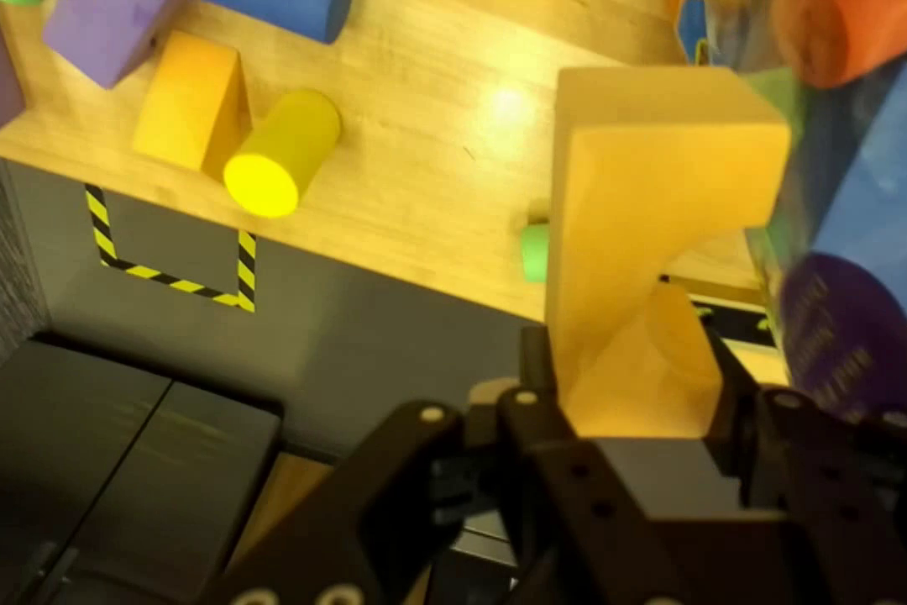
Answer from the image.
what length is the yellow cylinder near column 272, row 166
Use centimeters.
7.9 centimeters
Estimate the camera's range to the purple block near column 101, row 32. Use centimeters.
30.4 centimeters
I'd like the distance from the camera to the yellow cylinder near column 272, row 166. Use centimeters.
31.0 centimeters
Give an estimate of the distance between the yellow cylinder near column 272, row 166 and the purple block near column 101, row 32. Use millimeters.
105 millimeters
